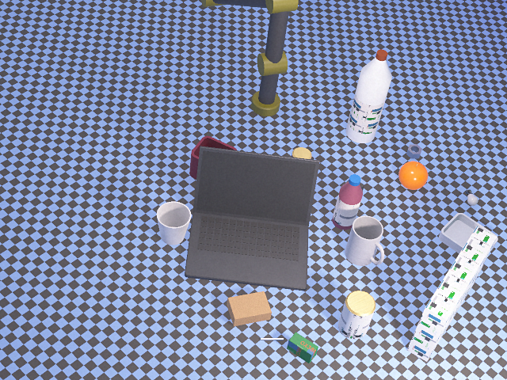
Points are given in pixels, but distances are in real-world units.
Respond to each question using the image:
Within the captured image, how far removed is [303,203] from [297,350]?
0.425 metres

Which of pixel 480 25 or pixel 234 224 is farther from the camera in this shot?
pixel 480 25

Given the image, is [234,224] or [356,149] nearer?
[234,224]

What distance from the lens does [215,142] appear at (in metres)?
2.638

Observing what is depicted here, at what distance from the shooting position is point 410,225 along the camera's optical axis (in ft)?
8.593

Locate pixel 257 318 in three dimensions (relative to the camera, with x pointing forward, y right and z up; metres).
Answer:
(2.348, 0.011, -0.316)

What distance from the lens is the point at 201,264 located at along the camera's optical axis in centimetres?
244.1

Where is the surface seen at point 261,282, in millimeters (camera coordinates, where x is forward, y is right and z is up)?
(2426, 21, -234)

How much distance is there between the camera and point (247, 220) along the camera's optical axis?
2.553m

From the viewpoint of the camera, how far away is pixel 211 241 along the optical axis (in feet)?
8.179

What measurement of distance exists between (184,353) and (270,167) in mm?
536

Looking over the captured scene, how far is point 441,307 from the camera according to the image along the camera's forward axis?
87.25 inches

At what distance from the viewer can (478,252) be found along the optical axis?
7.666 ft

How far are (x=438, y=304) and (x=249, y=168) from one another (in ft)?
1.998

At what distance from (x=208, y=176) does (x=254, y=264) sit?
0.260m

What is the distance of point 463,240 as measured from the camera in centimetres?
260.0

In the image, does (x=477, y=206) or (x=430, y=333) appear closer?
(x=430, y=333)
